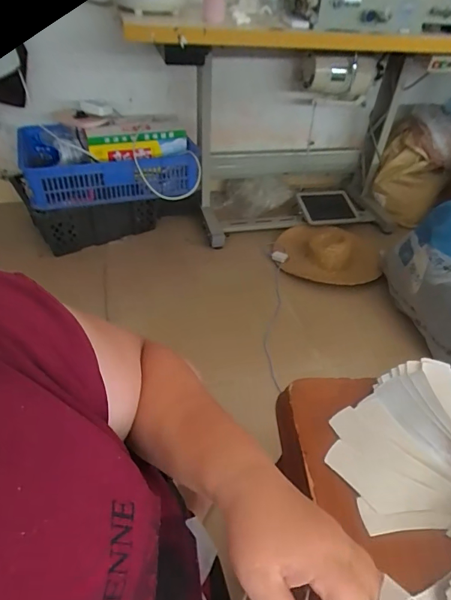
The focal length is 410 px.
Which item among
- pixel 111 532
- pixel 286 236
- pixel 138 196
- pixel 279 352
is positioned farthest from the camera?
pixel 286 236

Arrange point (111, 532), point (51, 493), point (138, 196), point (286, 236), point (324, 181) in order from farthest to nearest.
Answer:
point (324, 181) > point (286, 236) > point (138, 196) > point (111, 532) > point (51, 493)

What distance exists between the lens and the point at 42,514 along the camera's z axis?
0.222 meters

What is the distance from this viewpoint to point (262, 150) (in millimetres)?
1802

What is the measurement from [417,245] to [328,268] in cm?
32.1

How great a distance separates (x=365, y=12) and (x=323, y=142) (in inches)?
26.44

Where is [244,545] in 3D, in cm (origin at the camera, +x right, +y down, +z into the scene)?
(1.2, 16.2, 26.7)

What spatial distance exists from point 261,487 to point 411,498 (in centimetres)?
26.4

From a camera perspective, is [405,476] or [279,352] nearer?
[405,476]

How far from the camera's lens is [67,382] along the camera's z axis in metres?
0.265

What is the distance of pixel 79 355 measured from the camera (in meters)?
0.287

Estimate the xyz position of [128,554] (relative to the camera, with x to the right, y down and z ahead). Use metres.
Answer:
(-0.062, 0.163, 0.260)

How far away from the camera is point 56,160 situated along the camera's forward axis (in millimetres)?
1436

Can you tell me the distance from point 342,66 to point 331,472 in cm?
151.2

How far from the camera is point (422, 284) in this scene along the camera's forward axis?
1.160 metres

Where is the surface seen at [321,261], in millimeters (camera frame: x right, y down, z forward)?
(345, -140, 1467)

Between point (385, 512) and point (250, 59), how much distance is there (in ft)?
5.328

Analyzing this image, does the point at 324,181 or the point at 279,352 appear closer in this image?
the point at 279,352

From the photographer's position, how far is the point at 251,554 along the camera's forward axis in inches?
10.34

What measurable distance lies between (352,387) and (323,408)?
0.058 m

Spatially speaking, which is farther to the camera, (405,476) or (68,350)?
(405,476)

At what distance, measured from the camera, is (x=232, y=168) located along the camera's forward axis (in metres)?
1.812

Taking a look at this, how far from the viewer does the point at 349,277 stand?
145.5 cm
